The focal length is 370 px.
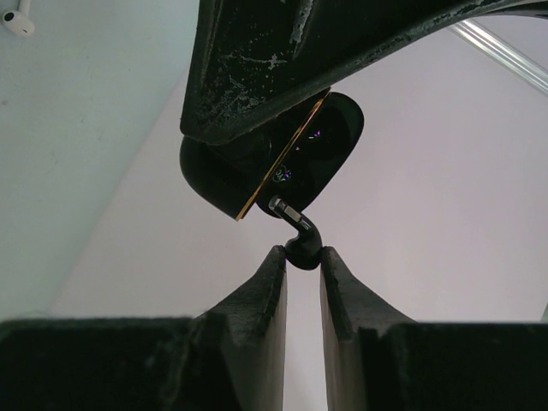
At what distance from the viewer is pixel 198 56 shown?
3.75 inches

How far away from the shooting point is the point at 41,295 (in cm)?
61.2

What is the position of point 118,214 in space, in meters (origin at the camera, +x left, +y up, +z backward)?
(0.282, -0.016, -0.699)

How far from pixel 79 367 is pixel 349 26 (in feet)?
0.27

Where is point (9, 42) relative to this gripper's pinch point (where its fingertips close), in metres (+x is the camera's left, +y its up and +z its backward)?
(0.208, 0.140, -0.141)

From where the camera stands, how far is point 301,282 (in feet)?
2.38

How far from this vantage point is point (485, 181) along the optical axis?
750 mm

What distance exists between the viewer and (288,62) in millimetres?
91

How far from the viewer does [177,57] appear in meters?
0.65

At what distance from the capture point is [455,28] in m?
0.75

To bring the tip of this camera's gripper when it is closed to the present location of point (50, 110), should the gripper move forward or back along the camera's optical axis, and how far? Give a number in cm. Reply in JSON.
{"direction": "forward", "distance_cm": 23.4}

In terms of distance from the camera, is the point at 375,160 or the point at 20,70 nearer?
the point at 20,70

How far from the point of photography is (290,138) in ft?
0.38

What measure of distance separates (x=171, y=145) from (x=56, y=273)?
290mm

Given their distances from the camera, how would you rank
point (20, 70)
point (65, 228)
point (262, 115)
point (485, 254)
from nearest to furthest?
point (262, 115) → point (20, 70) → point (65, 228) → point (485, 254)

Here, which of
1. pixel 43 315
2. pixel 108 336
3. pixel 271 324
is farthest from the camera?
pixel 43 315

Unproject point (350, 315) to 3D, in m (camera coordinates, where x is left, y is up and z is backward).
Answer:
(-0.016, -0.023, -0.076)

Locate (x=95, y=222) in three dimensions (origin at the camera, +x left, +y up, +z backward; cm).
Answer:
(31.6, -3.0, -68.3)

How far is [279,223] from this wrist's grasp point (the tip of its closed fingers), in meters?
0.58

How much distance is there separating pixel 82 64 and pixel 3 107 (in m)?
0.10

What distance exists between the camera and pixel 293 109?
0.360 feet

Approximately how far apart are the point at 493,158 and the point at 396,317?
2.695ft

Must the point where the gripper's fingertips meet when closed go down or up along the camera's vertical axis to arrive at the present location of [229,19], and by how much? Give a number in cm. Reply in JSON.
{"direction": "up", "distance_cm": 6.3}

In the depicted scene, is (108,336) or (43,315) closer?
(108,336)

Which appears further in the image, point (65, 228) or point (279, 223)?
point (279, 223)

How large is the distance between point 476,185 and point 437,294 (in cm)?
24.5

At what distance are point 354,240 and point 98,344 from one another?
0.72 meters
